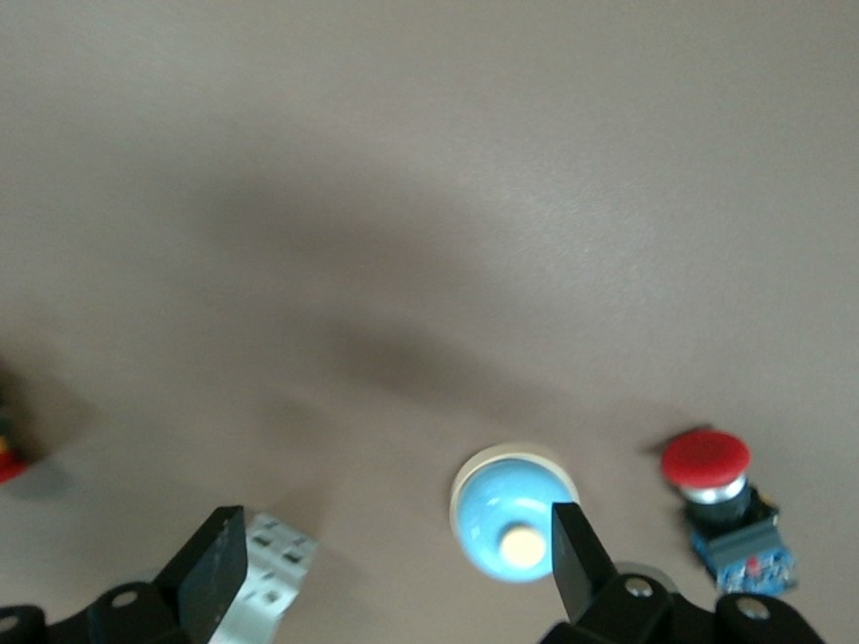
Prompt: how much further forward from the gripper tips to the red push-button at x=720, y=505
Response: Around 6.3 centimeters to go.

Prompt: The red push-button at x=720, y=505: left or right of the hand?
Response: Confirmed: right.

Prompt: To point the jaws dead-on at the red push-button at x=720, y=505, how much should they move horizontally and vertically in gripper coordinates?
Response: It's 14.1 centimeters to the right and 2.9 centimeters down.

